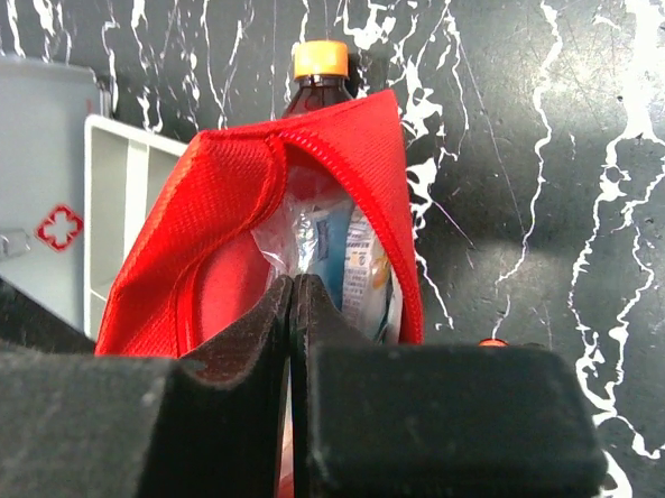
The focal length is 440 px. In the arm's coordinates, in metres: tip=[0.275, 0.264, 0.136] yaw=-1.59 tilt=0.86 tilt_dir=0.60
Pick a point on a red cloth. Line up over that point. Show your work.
Red cloth: at (194, 273)
Spot straight below the gripper: (417, 225)
Gap right in the picture ≈ -0.010 m
Gap up in the picture ≈ 0.011 m, after correcting for the viewing angle (in raw pixels, the point is below the landing spot)
Picture right, in the arm's axes = (cos(yaw), sin(yaw)) = (cos(-1.59), sin(-1.59)) = (-0.019, -1.000)
Picture up, in the arm's axes = (-sin(yaw), cos(yaw)) = (1.000, -0.019)
Move = gap right × picture right + gap up × picture up = -0.010 × (-0.019, -1.000) + 0.011 × (1.000, -0.019) = (0.011, 0.010) m
Goal = tip + move = (0.275, 0.264) + (0.011, 0.010) = (0.286, 0.274) m
Distance to move = √(0.011² + 0.010²) = 0.015 m
Lined up before the move (within 0.02 m)? 0.015 < 0.02, so yes
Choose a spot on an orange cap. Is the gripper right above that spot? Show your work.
Orange cap: at (319, 57)
Spot straight below the gripper: (417, 225)
Gap right in the picture ≈ -0.044 m
Gap up in the picture ≈ 0.087 m
Picture right, in the arm's axes = (cos(yaw), sin(yaw)) = (cos(-1.59), sin(-1.59)) = (-0.019, -1.000)
Picture up, in the arm's axes = (-sin(yaw), cos(yaw)) = (1.000, -0.019)
Move = gap right × picture right + gap up × picture up = -0.044 × (-0.019, -1.000) + 0.087 × (1.000, -0.019) = (0.088, 0.042) m
Goal = tip + move = (0.275, 0.264) + (0.088, 0.042) = (0.363, 0.306) m
Distance to move = √(0.088² + 0.042²) = 0.098 m
Lined up (within 0.02 m)? 0.098 ≥ 0.02, so no
